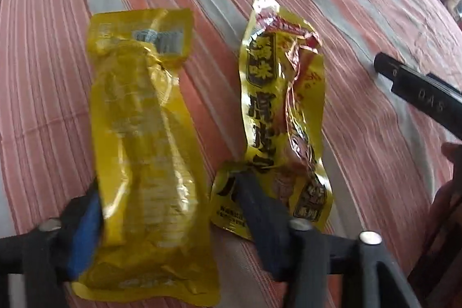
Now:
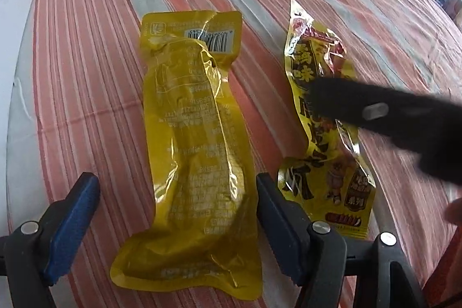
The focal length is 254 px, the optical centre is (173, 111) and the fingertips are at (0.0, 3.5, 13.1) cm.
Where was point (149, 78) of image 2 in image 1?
[97, 85]
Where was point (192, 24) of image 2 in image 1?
[141, 25]
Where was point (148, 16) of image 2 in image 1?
[96, 17]
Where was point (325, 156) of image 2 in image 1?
[272, 162]
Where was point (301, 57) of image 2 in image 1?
[260, 52]
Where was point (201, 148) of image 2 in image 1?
[149, 159]
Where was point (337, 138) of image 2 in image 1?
[285, 143]
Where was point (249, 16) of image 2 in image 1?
[211, 8]
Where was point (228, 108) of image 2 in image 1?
[177, 114]
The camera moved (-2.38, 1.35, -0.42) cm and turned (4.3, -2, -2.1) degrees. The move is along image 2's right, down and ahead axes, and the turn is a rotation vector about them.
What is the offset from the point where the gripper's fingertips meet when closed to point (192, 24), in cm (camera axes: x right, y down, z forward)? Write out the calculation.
Same point in image 1: (141, 25)
Lens distortion: small
Corrected for the turn = (141, 25) rotated by (-4.3, 2, 2.1) degrees = (153, 45)
Disparity in x = 153 − 192 = -39 px
Pixels from centre = 153 − 173 = -20 px
Depth = (focal length × move right − pixels from centre × move ahead) / disparity = (254 × (-2.38) − (-20) × (-0.42)) / (-39) = (-604.52 − 8.4) / (-39) = -612.92 / (-39) = 15.7 cm
Right of the camera ≈ 1.2 cm
Down from the camera ≈ -5.6 cm
From the fingertips = (right, down, depth) − fingertips = (1.2, -5.6, 15.7) − (0.0, 3.5, 13.1) = (1.2, -9.1, 2.6) cm
Between the fingers? no
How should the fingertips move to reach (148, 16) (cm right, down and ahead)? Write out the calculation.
Same point in image 1: (96, 17)
Lens distortion: too large to triangulate
Estimated depth ≈ 15.3 cm
Right of the camera ≈ -1.6 cm
Down from the camera ≈ -6.0 cm
From the fingertips = (right, down, depth) − fingertips = (-1.6, -6.0, 15.3) − (0.0, 3.5, 13.1) = (-1.6, -9.5, 2.2) cm
Between the fingers? no
